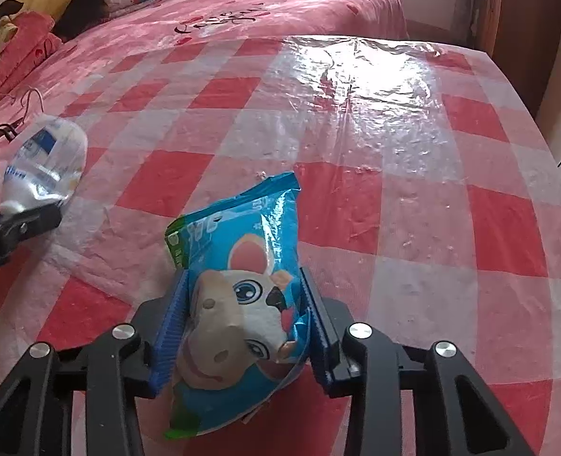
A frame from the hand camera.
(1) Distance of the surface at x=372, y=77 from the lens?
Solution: 24 centimeters
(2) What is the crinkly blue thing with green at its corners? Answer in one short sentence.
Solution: It is a small wrapped packet with a cartoon animal's face printed on it.
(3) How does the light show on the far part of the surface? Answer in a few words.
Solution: As a bright, glossy glare
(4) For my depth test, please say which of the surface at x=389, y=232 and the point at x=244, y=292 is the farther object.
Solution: The surface at x=389, y=232
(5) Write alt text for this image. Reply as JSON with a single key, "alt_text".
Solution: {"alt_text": "Black gripper fingers on either side of a blue packet with a cartoon animal face, on a shiny red and white checked tablecloth."}
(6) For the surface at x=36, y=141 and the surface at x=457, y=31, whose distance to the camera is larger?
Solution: The surface at x=457, y=31
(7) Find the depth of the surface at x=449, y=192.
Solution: 15 centimeters
